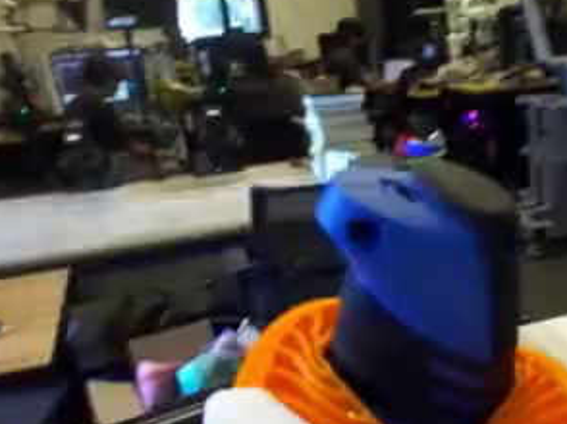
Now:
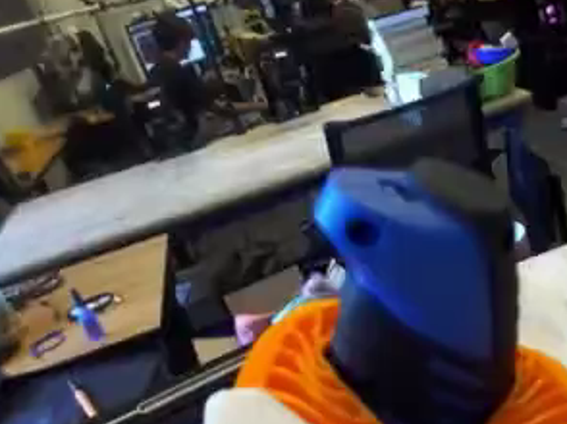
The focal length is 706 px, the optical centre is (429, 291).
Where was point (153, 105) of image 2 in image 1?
[71, 137]
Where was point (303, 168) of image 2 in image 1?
[222, 225]
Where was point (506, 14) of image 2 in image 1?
[432, 113]
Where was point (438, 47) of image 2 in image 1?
[369, 132]
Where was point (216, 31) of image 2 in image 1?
[144, 76]
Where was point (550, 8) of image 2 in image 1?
[473, 115]
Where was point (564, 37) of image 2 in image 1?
[483, 143]
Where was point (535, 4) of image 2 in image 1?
[458, 109]
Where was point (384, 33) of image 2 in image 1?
[319, 111]
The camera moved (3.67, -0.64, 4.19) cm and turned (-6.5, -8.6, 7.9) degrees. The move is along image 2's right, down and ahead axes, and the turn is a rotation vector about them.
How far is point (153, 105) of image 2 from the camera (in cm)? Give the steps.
In image 1: (71, 137)
Lens distortion: small
Corrected for the turn = (71, 137) rotated by (6.5, 8.6, -7.9) degrees = (166, 106)
Parallax in x = 166 − 153 = 13 px
Pixels from centre = 166 − 429 = -263 px
Depth = (focal length × move right − pixels from centre × move ahead) / parallax = (706 × 3.67 − (-263) × 4.19) / 13 = (2591.02 − (-1101.97)) / 13 = 3692.99 / 13 = 284.1 cm
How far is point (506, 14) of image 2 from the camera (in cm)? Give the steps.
In image 1: (432, 113)
Lens distortion: small
Corrected for the turn = (432, 113) rotated by (6.5, 8.6, -7.9) degrees = (509, 17)
Parallax in x = 509 − 506 = 3 px, too small to triangulate
Depth ≈ 495.8 cm
